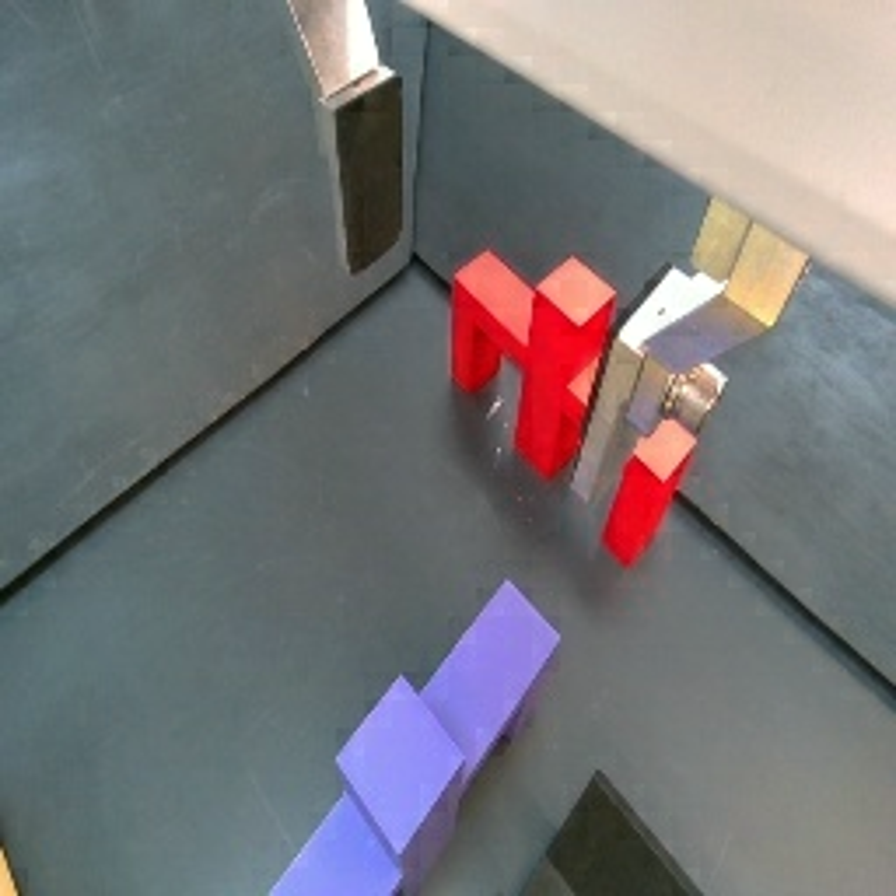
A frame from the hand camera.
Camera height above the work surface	0.28 m
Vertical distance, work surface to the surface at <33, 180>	0.12 m
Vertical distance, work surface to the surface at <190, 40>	0.14 m
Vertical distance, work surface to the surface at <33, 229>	0.10 m
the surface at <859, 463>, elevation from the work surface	0.06 m
